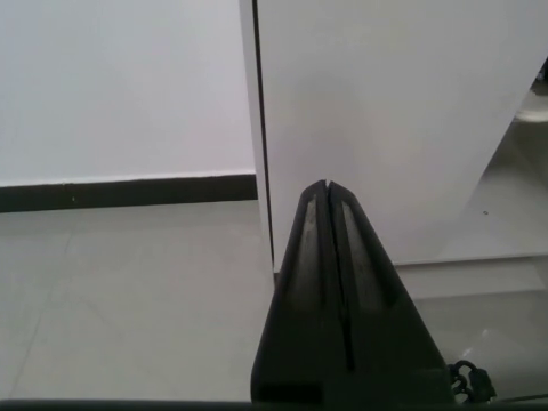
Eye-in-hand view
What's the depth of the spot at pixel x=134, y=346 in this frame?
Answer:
approximately 580 mm
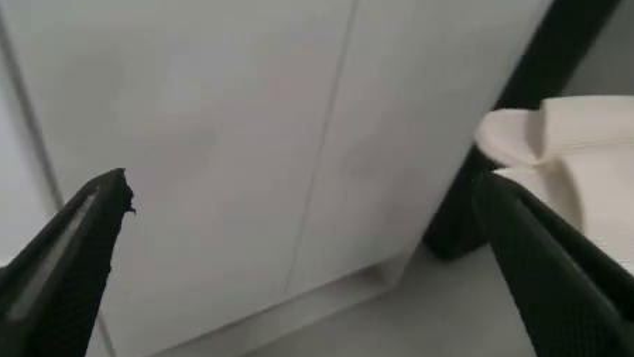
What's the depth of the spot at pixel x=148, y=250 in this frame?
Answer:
approximately 380 mm
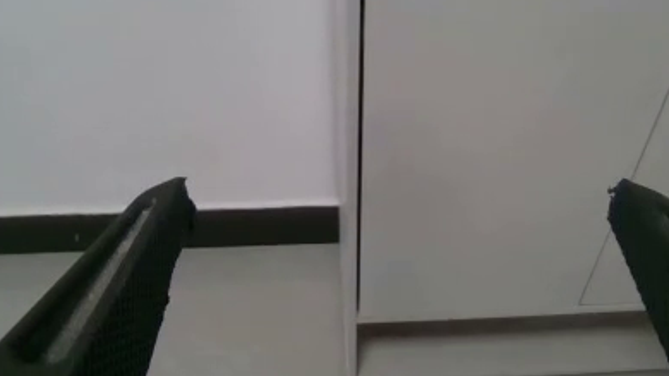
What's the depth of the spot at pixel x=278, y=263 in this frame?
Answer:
approximately 783 mm
